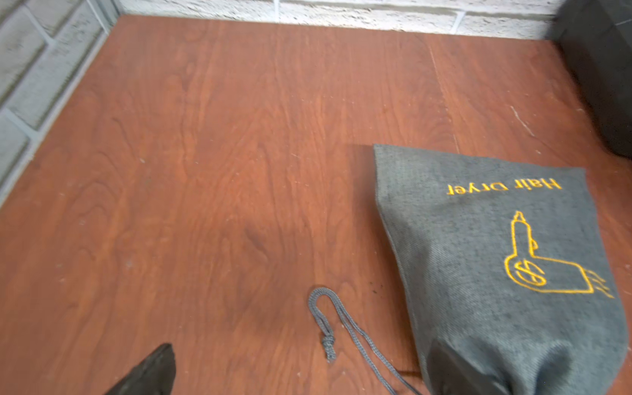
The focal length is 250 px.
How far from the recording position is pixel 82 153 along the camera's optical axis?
299mm

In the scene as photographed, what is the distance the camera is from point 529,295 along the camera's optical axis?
0.184 metres

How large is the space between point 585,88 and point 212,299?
556 millimetres

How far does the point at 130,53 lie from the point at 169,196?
0.875 feet

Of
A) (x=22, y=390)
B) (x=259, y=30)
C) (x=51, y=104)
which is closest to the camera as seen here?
(x=22, y=390)

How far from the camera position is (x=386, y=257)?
0.260 m

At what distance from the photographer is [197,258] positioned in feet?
0.810

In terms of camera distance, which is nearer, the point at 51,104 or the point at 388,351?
the point at 388,351

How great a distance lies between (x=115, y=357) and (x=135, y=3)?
1.766 feet

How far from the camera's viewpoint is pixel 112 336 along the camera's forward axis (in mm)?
210

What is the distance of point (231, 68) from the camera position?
383 mm

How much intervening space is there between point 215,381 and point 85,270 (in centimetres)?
16.3

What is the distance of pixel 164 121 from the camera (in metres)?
0.328

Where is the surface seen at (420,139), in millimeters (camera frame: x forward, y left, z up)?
(339, -134, 69)

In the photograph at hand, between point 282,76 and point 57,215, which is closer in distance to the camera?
point 57,215

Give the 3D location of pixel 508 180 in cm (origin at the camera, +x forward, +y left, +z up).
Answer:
(24.7, -17.8, 1.4)

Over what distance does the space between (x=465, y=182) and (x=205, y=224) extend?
0.857 feet

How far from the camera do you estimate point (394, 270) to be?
10.00 inches

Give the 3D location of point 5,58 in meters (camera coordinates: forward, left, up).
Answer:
(0.281, 0.357, 0.151)

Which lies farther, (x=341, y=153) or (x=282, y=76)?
(x=282, y=76)

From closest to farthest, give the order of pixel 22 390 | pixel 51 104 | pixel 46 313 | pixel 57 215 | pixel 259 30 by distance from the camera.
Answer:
pixel 22 390
pixel 46 313
pixel 57 215
pixel 51 104
pixel 259 30

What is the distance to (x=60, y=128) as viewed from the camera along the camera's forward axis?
1.034 ft

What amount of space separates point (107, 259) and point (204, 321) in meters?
0.118
